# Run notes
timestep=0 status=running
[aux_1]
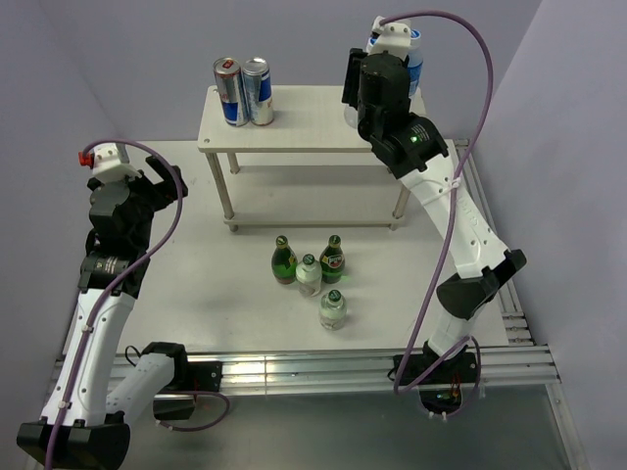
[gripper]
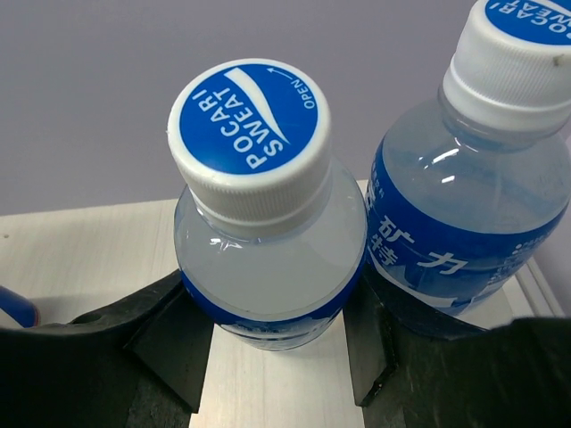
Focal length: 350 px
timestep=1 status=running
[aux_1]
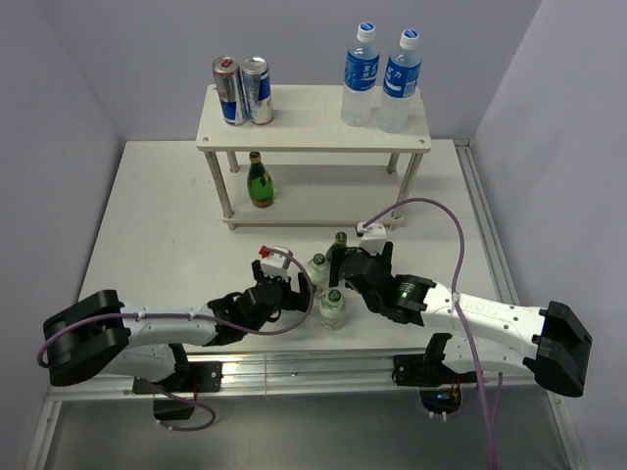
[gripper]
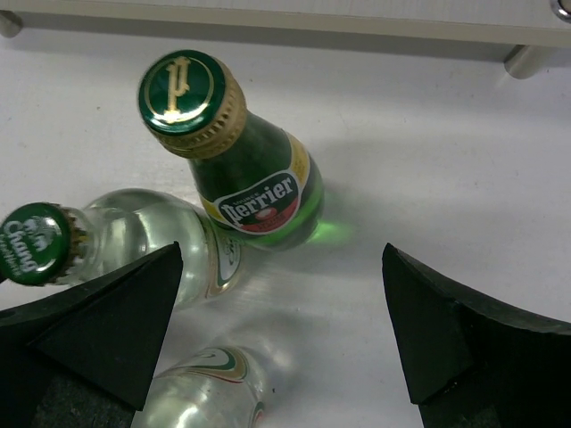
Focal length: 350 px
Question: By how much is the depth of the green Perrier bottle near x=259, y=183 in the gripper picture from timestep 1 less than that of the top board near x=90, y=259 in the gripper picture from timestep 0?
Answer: 6.0 inches

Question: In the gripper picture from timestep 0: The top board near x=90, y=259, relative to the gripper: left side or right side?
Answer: Left

